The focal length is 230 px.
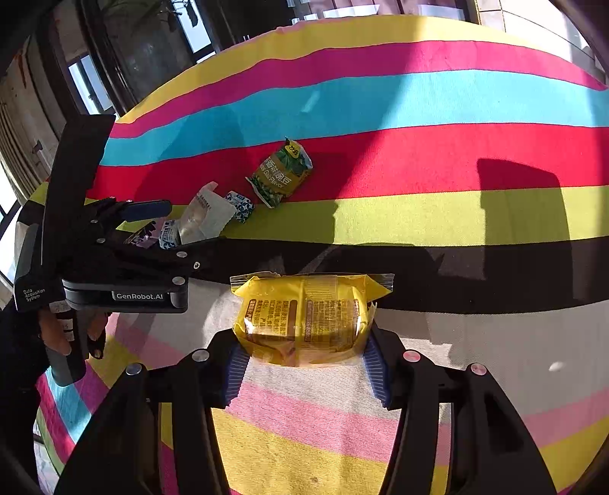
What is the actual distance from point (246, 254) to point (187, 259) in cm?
5.5

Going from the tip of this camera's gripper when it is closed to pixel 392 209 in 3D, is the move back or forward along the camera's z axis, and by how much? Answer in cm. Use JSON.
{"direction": "forward", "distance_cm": 3.0}

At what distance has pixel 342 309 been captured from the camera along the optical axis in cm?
9.0

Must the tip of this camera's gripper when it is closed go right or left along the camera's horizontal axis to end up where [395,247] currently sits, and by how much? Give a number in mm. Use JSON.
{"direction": "right", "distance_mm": 57}

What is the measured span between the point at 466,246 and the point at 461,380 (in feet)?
0.305

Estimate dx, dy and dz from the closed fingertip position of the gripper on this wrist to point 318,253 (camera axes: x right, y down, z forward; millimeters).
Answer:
(7, -37, 31)

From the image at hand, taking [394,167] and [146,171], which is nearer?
[394,167]

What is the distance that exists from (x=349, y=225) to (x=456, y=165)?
0.100 meters

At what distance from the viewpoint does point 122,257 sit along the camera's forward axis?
0.106 m

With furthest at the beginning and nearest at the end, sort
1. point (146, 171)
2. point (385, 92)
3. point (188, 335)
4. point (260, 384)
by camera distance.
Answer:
point (146, 171)
point (385, 92)
point (188, 335)
point (260, 384)

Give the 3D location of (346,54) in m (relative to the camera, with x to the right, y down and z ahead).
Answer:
(0.041, -0.200, 0.169)

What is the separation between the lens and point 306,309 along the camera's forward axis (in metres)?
0.090

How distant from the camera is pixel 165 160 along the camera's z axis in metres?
0.268

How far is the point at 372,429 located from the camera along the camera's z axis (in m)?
0.084

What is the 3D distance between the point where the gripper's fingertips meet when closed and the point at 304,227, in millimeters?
74

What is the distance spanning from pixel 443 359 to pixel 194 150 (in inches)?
12.59

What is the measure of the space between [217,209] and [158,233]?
101mm

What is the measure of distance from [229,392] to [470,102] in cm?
26.2

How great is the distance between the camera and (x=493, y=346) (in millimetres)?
87

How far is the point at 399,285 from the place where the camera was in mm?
128

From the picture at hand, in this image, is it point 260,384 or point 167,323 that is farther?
point 167,323

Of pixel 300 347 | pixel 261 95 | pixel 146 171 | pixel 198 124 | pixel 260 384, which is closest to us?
pixel 300 347

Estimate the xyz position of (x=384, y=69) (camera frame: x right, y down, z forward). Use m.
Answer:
(0.074, -0.175, 0.163)

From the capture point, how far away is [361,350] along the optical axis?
0.297 feet

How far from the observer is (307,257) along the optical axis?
161mm

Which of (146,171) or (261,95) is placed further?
(146,171)

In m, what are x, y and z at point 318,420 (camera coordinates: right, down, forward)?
(0.006, 0.081, 0.093)
